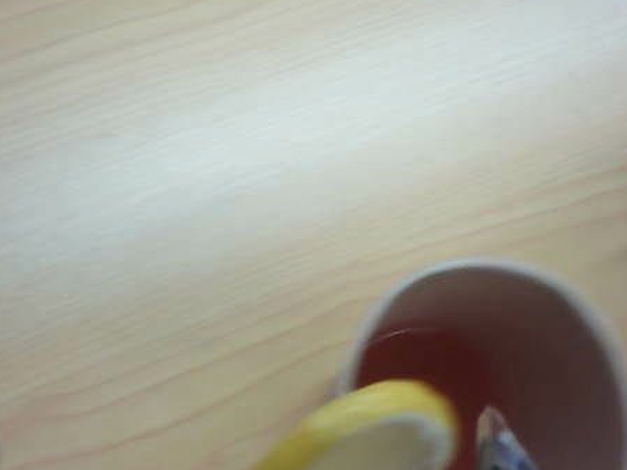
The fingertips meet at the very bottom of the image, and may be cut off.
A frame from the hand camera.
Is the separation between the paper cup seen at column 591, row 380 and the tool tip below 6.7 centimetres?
no
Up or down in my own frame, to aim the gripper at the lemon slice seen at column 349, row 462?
down
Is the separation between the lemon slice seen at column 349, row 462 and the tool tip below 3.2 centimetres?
no
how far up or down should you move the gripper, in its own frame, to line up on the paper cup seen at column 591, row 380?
down by 3.9 centimetres
